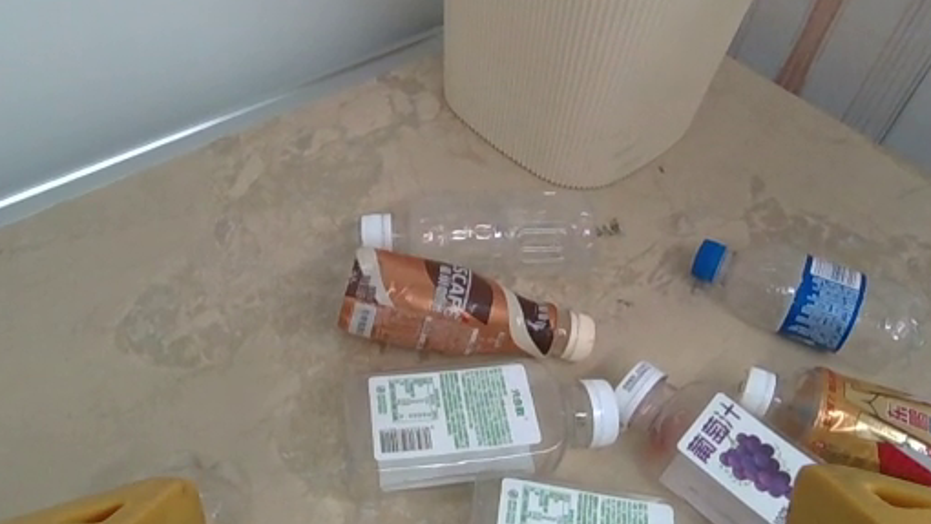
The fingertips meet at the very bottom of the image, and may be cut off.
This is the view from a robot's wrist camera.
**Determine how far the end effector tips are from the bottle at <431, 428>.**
My estimate: 31.0 cm.

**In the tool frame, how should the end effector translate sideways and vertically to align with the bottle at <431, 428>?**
Move 3.1 cm left and 19.4 cm down.

